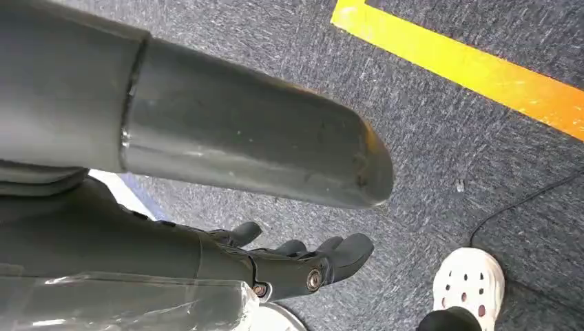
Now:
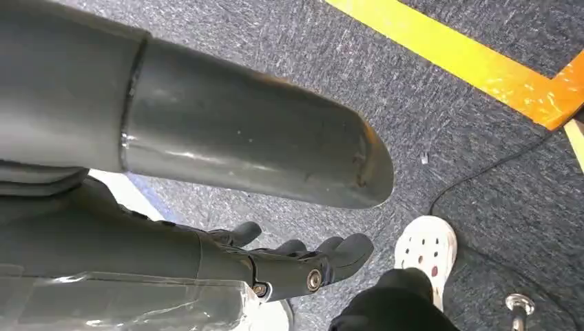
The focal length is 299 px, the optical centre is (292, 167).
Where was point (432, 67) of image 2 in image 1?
[462, 91]
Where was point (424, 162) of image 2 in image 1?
[460, 190]
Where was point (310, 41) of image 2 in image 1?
[333, 71]
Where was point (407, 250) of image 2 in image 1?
[447, 286]
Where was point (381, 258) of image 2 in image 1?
[417, 295]
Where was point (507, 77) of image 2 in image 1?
[549, 97]
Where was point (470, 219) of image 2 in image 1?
[517, 251]
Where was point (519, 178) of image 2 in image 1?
[573, 206]
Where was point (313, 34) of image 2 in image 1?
[335, 64]
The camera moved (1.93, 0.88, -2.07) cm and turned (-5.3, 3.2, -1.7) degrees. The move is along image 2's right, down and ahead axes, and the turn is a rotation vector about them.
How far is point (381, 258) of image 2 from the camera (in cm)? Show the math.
Same point in image 1: (417, 295)
Lens distortion: small
With the camera's turn undone = (417, 295) rotated by (5.3, -3.2, 1.7) degrees = (391, 264)
Shift in x = 391 − 381 = 10 px
Pixels from centre = 391 − 292 = 99 px
Depth = (focal length × move right − pixels from centre × move ahead) ÷ shift = (299 × 1.93 − 99 × (-2.07)) ÷ 10 = (577.07 − (-204.93)) ÷ 10 = 782 ÷ 10 = 78.2 cm
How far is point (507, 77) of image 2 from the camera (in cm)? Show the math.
Same point in image 1: (549, 97)
Lens distortion: small
With the camera's turn undone = (549, 97) rotated by (5.3, -3.2, 1.7) degrees = (529, 78)
Shift in x = 529 − 507 = 22 px
Pixels from centre = 529 − 292 = 237 px
Depth = (focal length × move right − pixels from centre × move ahead) ÷ shift = (299 × 1.93 − 237 × (-2.07)) ÷ 22 = (577.07 − (-490.59)) ÷ 22 = 1067.66 ÷ 22 = 48.5 cm
